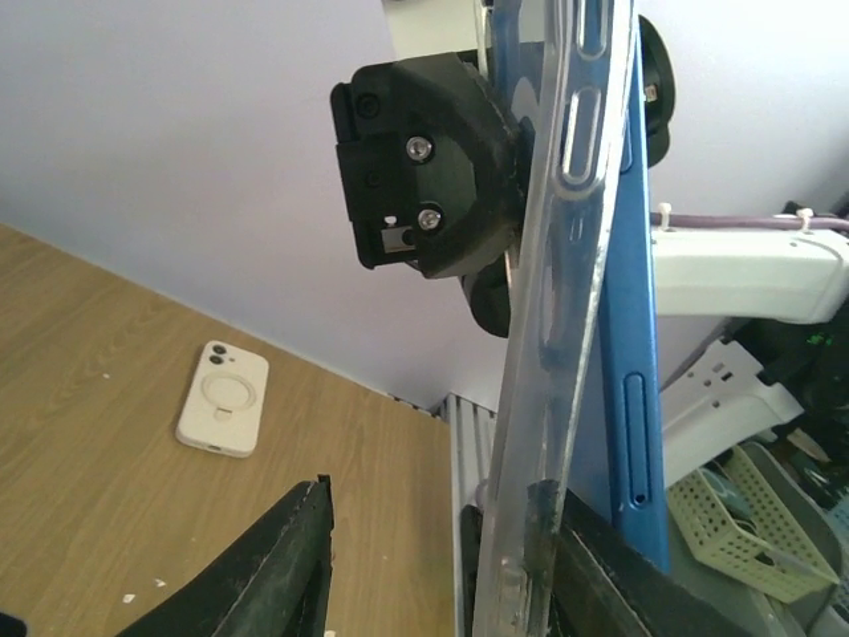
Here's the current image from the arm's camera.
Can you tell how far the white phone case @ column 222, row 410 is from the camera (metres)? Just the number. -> 0.530
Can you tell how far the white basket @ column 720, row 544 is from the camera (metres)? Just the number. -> 0.715
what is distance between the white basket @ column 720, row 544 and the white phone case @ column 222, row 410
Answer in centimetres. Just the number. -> 68.2
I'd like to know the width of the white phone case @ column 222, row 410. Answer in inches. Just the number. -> 2.9
